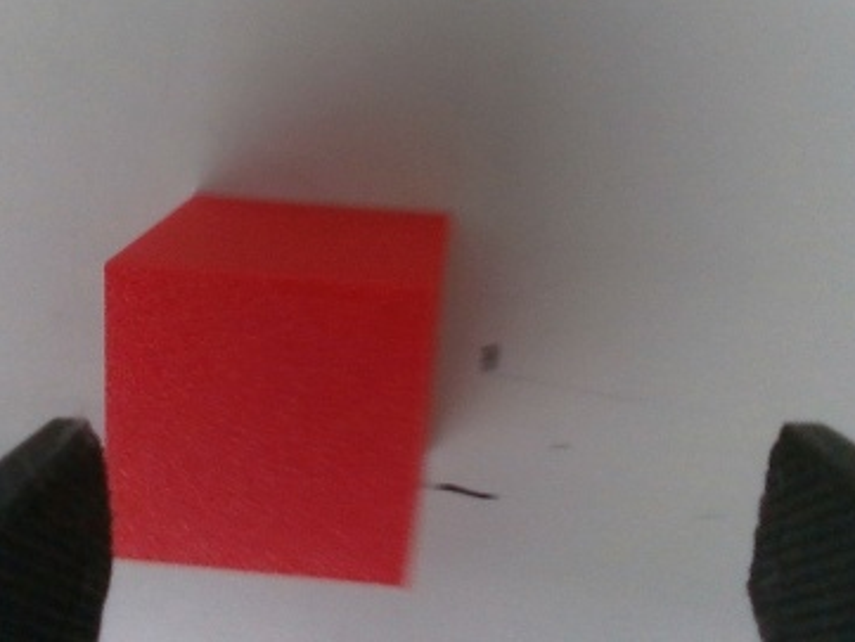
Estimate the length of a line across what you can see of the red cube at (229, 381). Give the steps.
Physical size ≈ 4.7 cm
Endpoints: (105, 370), (431, 400)
Apparent size = √((431 − 105)² + (400 − 370)²) = 327 px
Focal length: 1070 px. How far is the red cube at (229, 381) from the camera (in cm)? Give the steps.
Distance from the camera = focal length × physical size / apparent size = 1070 × 4.7 / 327 = 15.4 cm
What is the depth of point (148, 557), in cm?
16.1
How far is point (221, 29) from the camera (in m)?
0.189
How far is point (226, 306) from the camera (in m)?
0.151
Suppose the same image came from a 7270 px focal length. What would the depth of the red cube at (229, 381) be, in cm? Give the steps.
Distance from the camera = focal length × physical size / apparent size = 7270 × 4.7 / 327 = 104.5 cm
